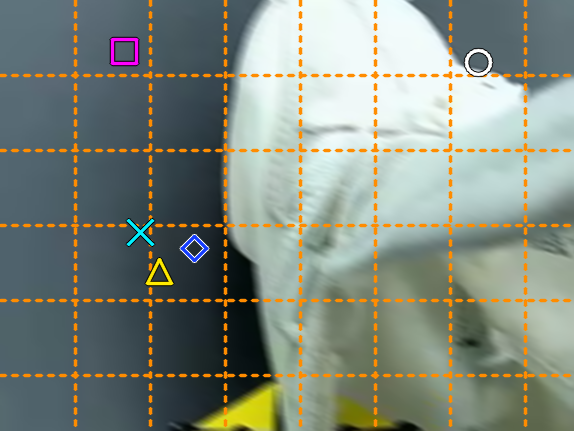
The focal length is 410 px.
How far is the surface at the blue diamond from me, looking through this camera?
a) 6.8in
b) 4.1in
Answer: a) 6.8in
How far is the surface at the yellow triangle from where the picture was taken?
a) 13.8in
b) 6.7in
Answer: b) 6.7in
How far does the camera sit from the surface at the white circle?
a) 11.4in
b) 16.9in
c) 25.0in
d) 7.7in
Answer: d) 7.7in
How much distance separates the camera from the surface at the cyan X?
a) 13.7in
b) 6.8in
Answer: b) 6.8in
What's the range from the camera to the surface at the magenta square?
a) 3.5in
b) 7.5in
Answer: b) 7.5in
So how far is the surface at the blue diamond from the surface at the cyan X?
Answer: 1.0in.
